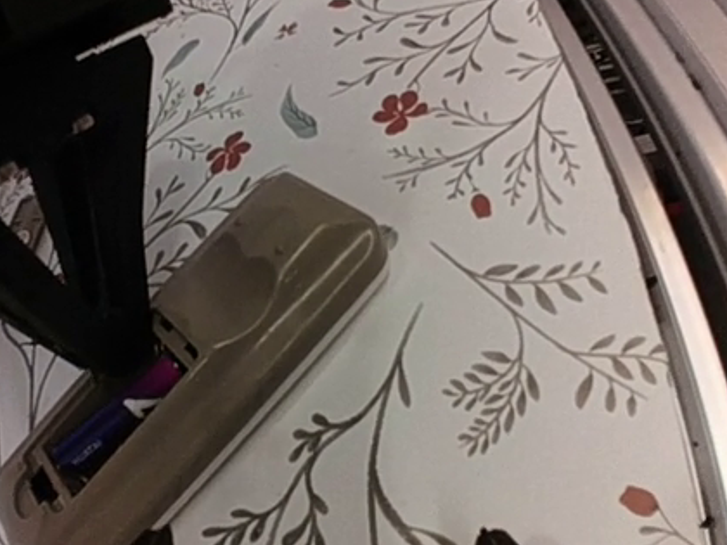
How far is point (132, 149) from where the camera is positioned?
125 millimetres

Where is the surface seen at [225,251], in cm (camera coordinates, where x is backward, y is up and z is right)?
(-15.0, 0.5, -3.6)

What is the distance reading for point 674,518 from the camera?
0.11 metres

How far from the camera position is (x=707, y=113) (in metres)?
0.15

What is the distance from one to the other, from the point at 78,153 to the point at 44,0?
0.06m

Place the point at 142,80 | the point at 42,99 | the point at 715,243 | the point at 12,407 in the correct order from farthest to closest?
the point at 12,407 > the point at 715,243 > the point at 142,80 > the point at 42,99

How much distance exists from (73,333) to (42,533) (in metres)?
0.06

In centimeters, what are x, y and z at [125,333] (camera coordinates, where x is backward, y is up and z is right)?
(-13.4, -1.5, -5.7)

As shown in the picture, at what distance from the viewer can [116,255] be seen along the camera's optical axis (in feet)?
0.43

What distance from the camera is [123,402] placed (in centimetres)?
13.7

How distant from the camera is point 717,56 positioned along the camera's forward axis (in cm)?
16.1

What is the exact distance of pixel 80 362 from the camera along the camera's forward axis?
5.38 inches

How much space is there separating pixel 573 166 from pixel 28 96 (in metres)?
0.14

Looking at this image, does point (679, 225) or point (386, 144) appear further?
point (386, 144)

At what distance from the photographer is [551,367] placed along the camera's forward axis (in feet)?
0.43

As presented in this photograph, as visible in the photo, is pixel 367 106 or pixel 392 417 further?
pixel 367 106

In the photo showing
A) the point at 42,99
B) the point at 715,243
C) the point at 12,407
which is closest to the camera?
the point at 42,99

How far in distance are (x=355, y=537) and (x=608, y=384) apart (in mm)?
67

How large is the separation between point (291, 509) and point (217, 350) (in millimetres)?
42

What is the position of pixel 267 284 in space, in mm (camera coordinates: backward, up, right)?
(-141, -3, -23)

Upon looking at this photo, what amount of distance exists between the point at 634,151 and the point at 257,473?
0.450 ft

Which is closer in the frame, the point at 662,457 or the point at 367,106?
the point at 662,457

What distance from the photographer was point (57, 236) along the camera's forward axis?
0.14 meters
